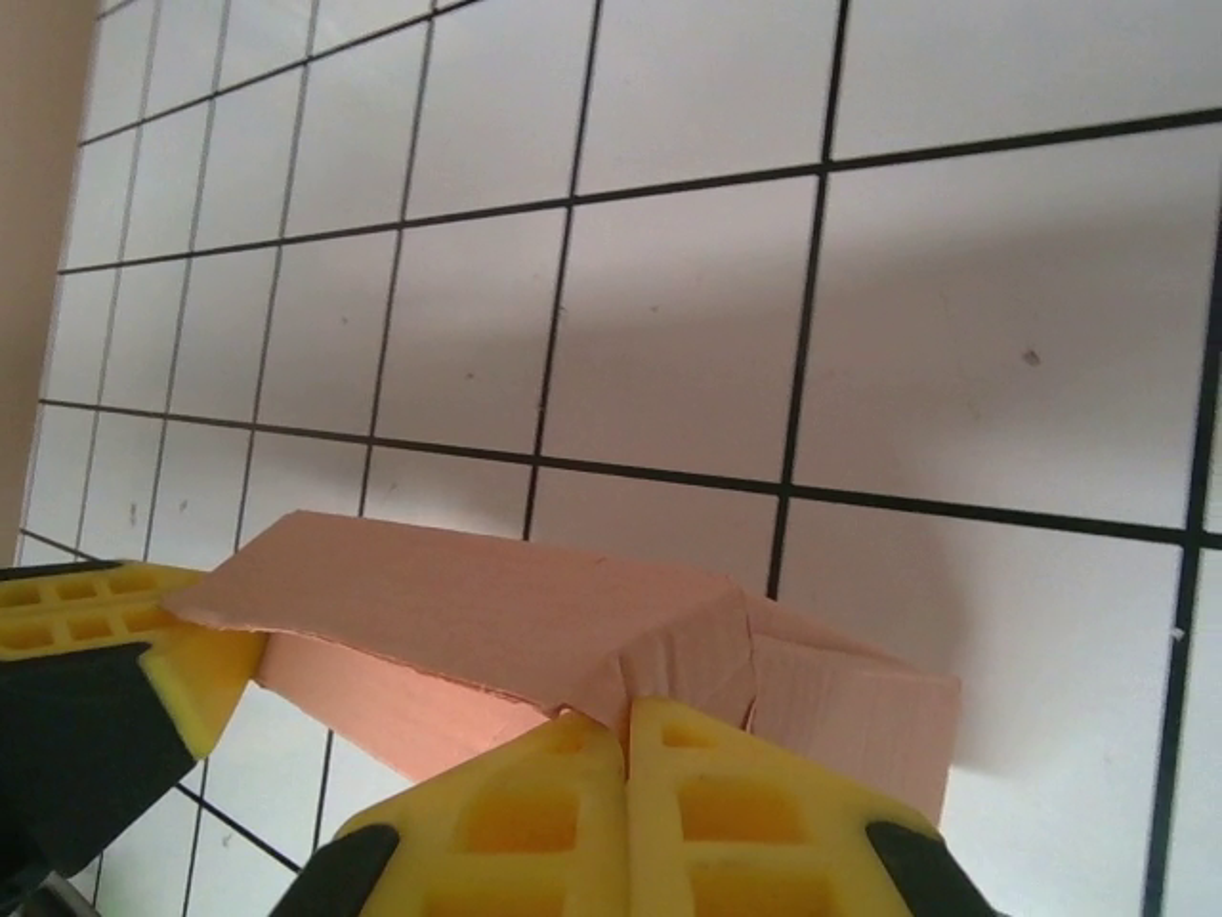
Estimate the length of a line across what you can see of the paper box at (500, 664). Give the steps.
Actual size ≈ 18.7 cm
Opposite edges: (191, 620), (952, 729)
Size in the image = √((952 - 191)² + (729 - 620)²) = 769 px
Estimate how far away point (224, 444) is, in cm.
41.7
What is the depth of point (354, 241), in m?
0.366
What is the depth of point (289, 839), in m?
0.351
